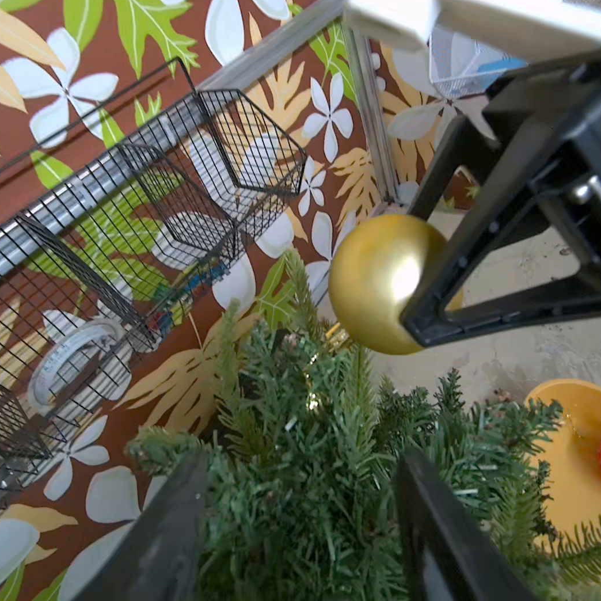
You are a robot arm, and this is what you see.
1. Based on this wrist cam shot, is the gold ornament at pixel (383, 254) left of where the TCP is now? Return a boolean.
False
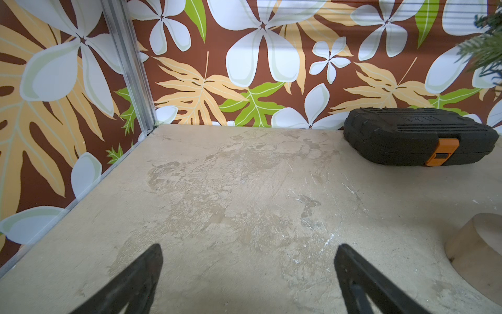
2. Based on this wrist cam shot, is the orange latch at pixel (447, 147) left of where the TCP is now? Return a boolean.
False
